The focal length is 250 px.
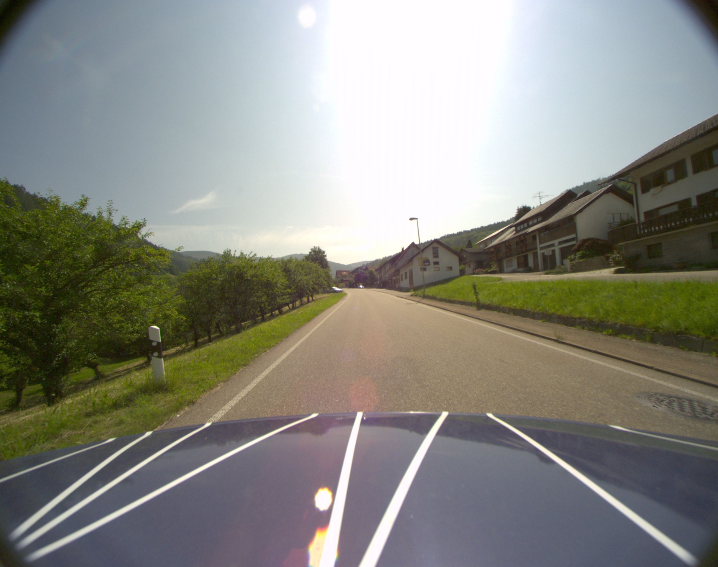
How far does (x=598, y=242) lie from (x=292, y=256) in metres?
31.8

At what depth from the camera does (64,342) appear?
281 inches

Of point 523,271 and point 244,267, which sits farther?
point 523,271

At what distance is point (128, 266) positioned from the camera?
6598mm

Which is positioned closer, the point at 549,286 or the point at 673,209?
the point at 549,286

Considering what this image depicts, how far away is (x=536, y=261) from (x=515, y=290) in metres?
33.3

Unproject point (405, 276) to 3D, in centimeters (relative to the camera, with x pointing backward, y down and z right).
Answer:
(-5380, -202, 959)

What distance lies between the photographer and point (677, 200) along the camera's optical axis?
1724 cm

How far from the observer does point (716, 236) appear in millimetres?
14789

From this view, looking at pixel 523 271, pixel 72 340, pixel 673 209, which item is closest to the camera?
pixel 72 340

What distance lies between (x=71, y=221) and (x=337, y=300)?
73.1ft

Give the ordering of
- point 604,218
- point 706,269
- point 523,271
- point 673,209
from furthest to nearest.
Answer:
point 523,271, point 604,218, point 673,209, point 706,269

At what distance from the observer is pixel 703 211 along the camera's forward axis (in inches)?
575

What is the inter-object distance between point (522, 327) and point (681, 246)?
57.0 feet

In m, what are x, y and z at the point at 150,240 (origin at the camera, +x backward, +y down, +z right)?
(-6.98, -1.28, -5.81)

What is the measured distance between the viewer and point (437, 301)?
20777 mm

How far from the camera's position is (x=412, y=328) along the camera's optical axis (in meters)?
9.54

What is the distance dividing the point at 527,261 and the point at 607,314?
40802 millimetres

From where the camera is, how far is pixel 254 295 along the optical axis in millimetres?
17539

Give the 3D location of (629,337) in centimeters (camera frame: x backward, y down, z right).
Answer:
(-587, 118, 626)

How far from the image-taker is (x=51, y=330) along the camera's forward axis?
623 centimetres

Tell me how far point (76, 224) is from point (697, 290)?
15.0m

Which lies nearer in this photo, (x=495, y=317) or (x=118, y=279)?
(x=118, y=279)
